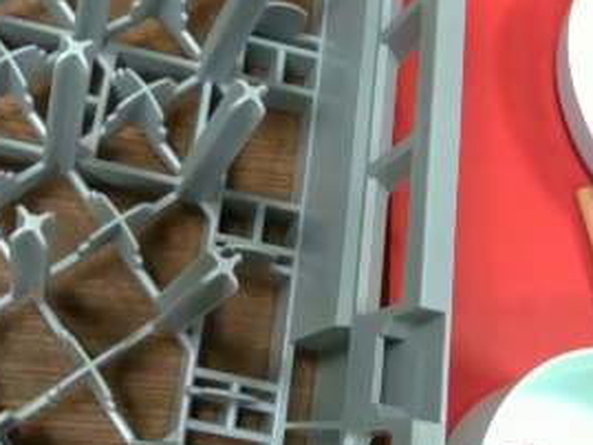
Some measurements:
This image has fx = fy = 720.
### For this image, is the camera closer to the spot at column 29, row 283 or not, when compared with the spot at column 144, row 395? True or false?
True

### Measure the spot at column 309, row 430 to the spot at column 29, row 283, straight line. In millimetres, please.
109

### Tell me how far into the scene the spot at column 375, row 137 sits, measured from the camera. In millimetres, please.
256

### is the camera less than 350 mm away from the spot at column 393, row 344
True or false?
True

### What distance is the spot at column 131, row 254 from the camera at? In millimetres, please.
255

### Estimate depth: the spot at column 274, row 346. In millimetres, please.
281

